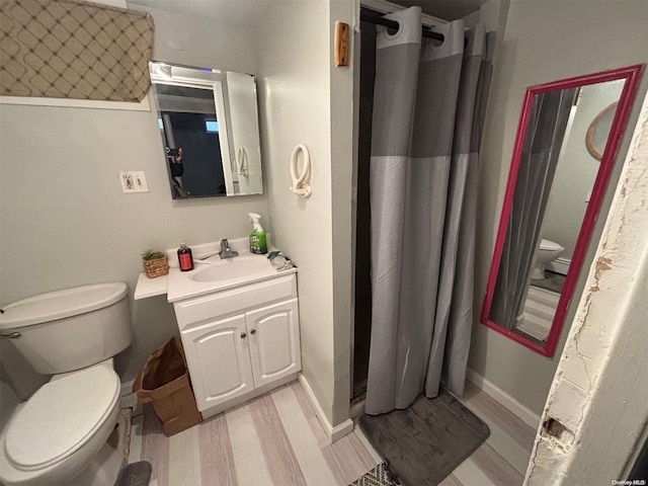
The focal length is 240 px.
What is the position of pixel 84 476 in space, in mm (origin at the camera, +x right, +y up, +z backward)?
(-1048, -1022, -1063)

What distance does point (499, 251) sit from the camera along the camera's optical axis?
1313mm

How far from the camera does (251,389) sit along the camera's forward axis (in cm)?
144

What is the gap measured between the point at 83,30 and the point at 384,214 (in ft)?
5.33

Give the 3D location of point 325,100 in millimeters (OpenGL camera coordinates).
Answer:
(5, 511, -874)

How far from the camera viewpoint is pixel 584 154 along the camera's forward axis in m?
1.01

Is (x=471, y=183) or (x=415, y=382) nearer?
(x=471, y=183)

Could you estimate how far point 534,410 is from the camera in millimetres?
1299

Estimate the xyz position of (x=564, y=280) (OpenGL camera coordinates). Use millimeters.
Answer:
(1096, -173, -1107)

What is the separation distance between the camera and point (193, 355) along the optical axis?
1235 mm

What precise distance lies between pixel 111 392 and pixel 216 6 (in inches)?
74.3

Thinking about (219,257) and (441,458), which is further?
(219,257)

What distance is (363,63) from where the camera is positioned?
142 centimetres

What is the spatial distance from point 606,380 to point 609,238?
19 centimetres

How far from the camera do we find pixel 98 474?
110cm

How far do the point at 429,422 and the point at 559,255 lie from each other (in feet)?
3.56

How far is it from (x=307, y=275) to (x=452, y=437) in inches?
44.5

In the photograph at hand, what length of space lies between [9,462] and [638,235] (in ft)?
5.72

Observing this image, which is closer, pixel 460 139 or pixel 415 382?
pixel 460 139

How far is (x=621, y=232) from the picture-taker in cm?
31

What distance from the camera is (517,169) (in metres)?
1.20
